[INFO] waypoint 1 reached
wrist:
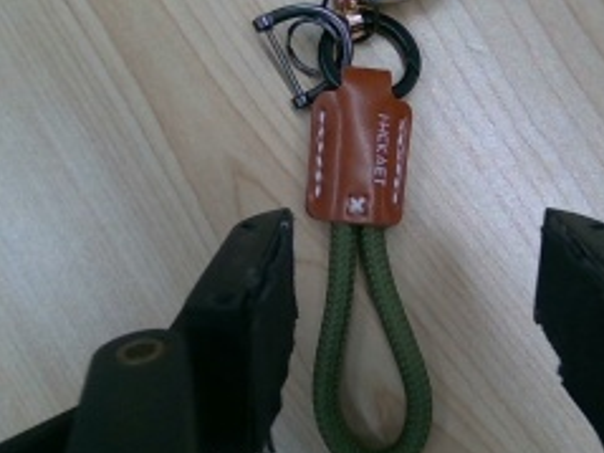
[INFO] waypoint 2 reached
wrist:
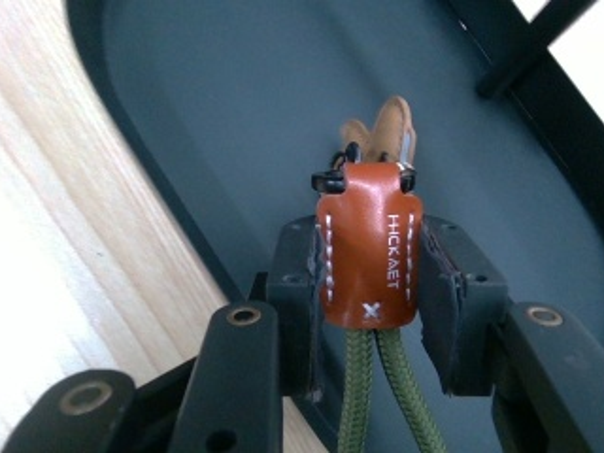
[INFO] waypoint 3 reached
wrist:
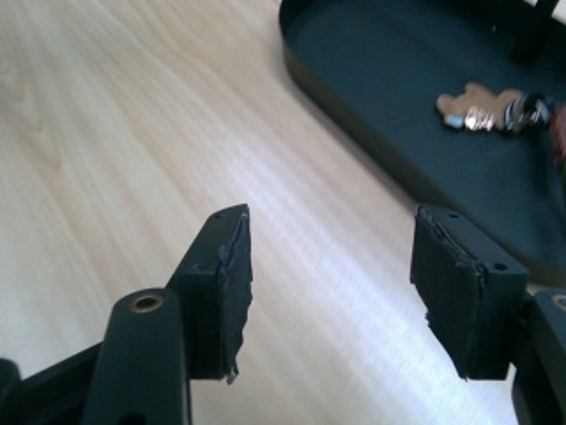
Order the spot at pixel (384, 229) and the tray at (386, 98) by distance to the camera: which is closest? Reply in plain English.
That would be the spot at pixel (384, 229).
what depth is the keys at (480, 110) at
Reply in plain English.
24.6 cm or so.
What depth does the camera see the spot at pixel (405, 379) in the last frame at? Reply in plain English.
That's 18.3 cm.
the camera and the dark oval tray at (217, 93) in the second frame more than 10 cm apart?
yes
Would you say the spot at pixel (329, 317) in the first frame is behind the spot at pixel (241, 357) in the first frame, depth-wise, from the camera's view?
yes
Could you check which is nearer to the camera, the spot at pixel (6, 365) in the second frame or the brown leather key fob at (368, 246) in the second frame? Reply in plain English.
It's the brown leather key fob at (368, 246) in the second frame.
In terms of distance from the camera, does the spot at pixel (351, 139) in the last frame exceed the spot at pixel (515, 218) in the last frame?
yes
